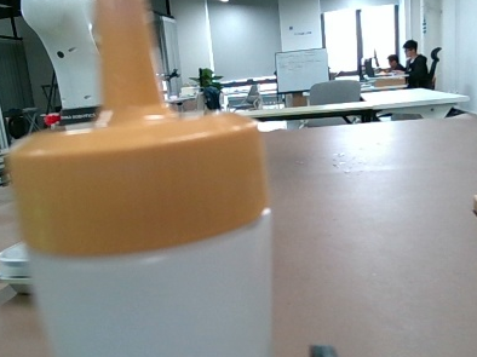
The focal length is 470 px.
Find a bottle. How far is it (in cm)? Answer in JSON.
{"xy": [157, 349], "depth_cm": 8.5}
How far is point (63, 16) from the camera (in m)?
0.884
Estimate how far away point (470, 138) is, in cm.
107.3
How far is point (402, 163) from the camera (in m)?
0.844
